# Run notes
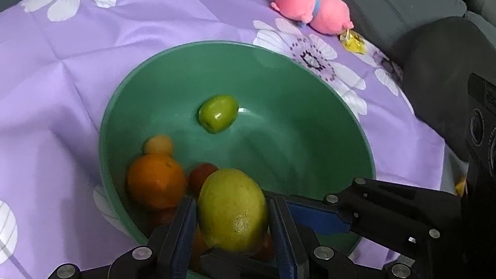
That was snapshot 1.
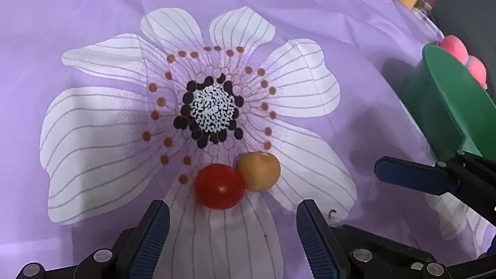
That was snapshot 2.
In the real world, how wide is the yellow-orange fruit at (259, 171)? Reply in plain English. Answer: Around 2.5 centimeters, I'd say.
